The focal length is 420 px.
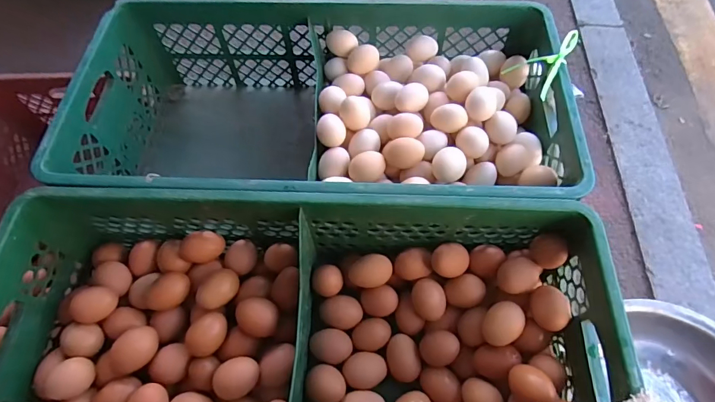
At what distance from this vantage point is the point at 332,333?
0.536 m

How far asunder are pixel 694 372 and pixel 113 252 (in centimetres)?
86.3

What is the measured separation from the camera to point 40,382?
455 mm

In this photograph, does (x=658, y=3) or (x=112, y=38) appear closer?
(x=112, y=38)

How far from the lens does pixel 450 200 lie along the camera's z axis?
460 mm

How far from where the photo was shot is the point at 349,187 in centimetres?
46.5

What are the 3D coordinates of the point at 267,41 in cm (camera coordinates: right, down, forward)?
(-14.2, -25.4, 66.5)

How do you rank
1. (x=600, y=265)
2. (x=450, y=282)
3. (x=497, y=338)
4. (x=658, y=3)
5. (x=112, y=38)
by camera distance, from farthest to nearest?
(x=658, y=3)
(x=112, y=38)
(x=450, y=282)
(x=497, y=338)
(x=600, y=265)

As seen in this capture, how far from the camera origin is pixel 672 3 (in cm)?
113.1

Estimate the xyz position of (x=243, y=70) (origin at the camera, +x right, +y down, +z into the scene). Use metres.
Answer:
(-0.195, -0.224, 0.720)

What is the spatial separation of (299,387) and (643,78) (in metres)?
1.049

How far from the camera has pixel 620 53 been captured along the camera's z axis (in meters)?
1.018

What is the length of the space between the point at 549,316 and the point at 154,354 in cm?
44.9

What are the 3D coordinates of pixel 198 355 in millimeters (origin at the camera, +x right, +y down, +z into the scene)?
(-179, 173, 481)

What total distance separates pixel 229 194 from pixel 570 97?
425 millimetres

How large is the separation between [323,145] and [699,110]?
946 mm

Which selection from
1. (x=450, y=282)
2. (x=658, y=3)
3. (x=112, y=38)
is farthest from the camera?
(x=658, y=3)

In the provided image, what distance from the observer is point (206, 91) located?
749 mm

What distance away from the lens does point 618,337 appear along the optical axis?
0.393 m

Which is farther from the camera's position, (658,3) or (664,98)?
(658,3)

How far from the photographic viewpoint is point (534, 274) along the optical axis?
48.8cm

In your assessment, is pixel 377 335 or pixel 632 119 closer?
pixel 377 335

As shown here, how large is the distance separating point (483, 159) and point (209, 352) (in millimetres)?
412
